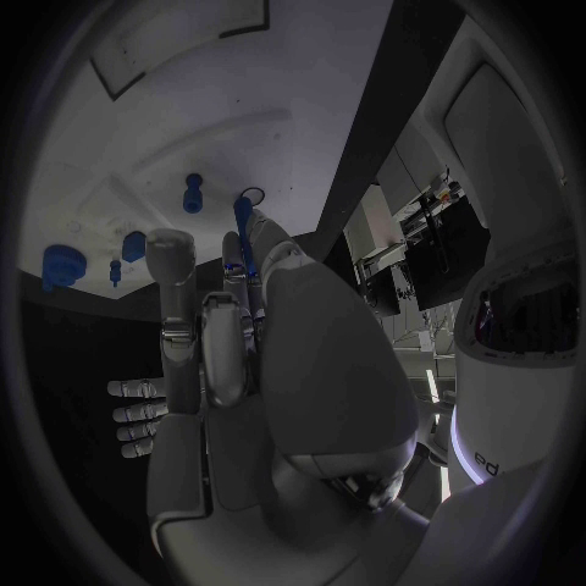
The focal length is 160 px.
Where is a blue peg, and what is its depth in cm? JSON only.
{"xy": [194, 191], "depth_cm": 9.1}
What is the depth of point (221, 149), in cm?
8.5
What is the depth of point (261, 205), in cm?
15.0
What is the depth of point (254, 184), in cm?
12.4
